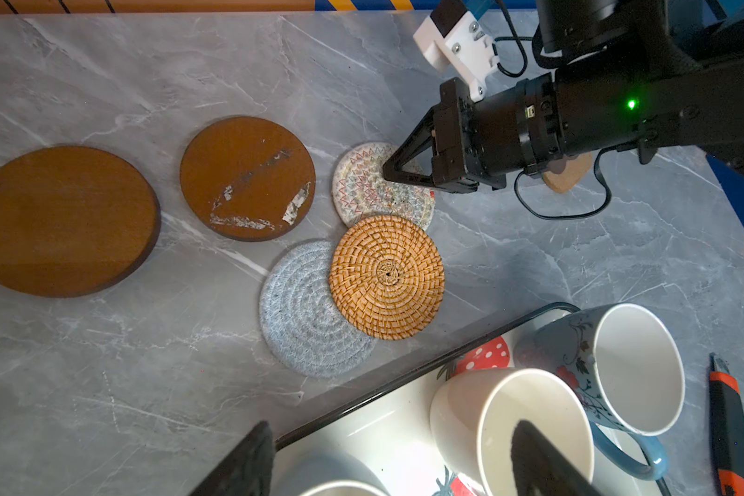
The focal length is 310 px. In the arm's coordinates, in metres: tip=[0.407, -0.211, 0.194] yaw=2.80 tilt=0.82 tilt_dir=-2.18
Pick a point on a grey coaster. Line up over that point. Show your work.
Grey coaster: at (296, 317)
Spot straight below the gripper: (330, 398)
Offset right in the image ≈ -0.033 m
Offset up in the image ≈ 0.062 m
Image right, in the arm's axes = (cos(yaw), sin(yaw)) = (cos(2.80), sin(2.80)) = (-0.942, 0.335)
Image up, in the arm's axes = (-sin(yaw), cos(yaw)) = (-0.335, -0.942)
Move = offset right · image right + offset up · image up = -0.033 · (-0.942, 0.335) + 0.062 · (-0.335, -0.942) = (0.010, -0.069) m
Target = tip + move = (0.407, -0.211) + (0.010, -0.069) = (0.417, -0.280) m
Distance to move = √(0.010² + (-0.069)²) = 0.070 m
Lined up before moving (within 0.02 m)? 0.070 ≥ 0.02, so no
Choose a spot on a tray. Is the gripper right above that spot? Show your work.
Tray: at (396, 386)
Spot straight below the gripper: (330, 398)
Offset right in the image ≈ 0.052 m
Offset up in the image ≈ 0.009 m
Image right, in the arm's axes = (cos(yaw), sin(yaw)) = (cos(2.80), sin(2.80)) = (-0.942, 0.335)
Image up, in the arm's axes = (-sin(yaw), cos(yaw)) = (-0.335, -0.942)
Move = offset right · image right + offset up · image up = 0.052 · (-0.942, 0.335) + 0.009 · (-0.335, -0.942) = (-0.052, 0.009) m
Target = tip + move = (0.407, -0.211) + (-0.052, 0.009) = (0.355, -0.202) m
Distance to move = √((-0.052)² + 0.009²) = 0.053 m
Lined up (within 0.02 m)? 0.053 ≥ 0.02, so no
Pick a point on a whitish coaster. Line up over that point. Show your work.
Whitish coaster: at (365, 200)
Spot straight below the gripper: (330, 398)
Offset right in the image ≈ 0.023 m
Offset up in the image ≈ 0.171 m
Image right, in the arm's axes = (cos(yaw), sin(yaw)) = (cos(2.80), sin(2.80)) = (-0.942, 0.335)
Image up, in the arm's axes = (-sin(yaw), cos(yaw)) = (-0.335, -0.942)
Move = offset right · image right + offset up · image up = 0.023 · (-0.942, 0.335) + 0.171 · (-0.335, -0.942) = (-0.079, -0.153) m
Target = tip + move = (0.407, -0.211) + (-0.079, -0.153) = (0.328, -0.364) m
Distance to move = √((-0.079)² + (-0.153)²) = 0.172 m
Lined up before moving (within 0.02 m)? 0.172 ≥ 0.02, so no
